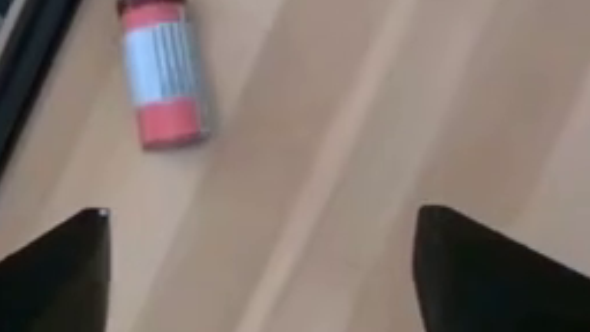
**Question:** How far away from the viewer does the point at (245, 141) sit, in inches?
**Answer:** 14.6 in

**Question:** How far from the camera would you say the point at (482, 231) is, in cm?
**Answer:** 10.0 cm

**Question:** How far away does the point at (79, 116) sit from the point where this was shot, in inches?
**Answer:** 15.0 in

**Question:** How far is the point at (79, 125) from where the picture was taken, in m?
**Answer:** 0.380 m

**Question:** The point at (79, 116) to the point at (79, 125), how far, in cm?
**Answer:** 0.5 cm

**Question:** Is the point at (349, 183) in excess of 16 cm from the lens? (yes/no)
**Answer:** yes

